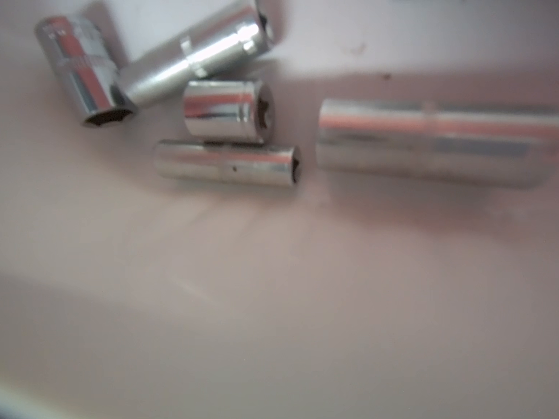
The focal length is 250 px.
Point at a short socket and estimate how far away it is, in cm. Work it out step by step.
Location: (71, 40)
Edges: (60, 81), (109, 57)
Size in pixels = √((109 - 60)² + (81 - 57)²) = 55 px
Actual size ≈ 1.6 cm
Distance from the camera = focal length × actual size / size in pixels = 250 × 1.6 / 55 = 7.3 cm
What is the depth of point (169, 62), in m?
0.072
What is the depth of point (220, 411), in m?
0.084
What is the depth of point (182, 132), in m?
0.081
